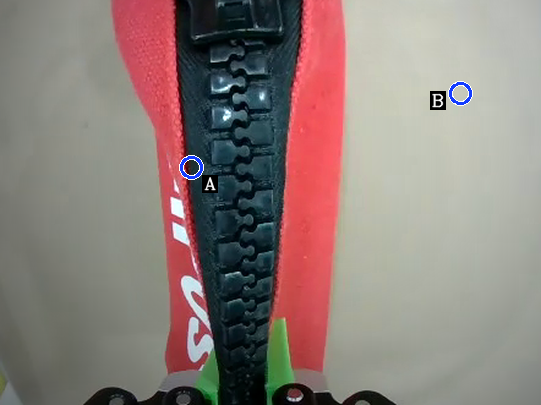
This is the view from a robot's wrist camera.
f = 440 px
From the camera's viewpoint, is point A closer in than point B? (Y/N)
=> Y
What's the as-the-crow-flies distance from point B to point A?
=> 17.6 cm
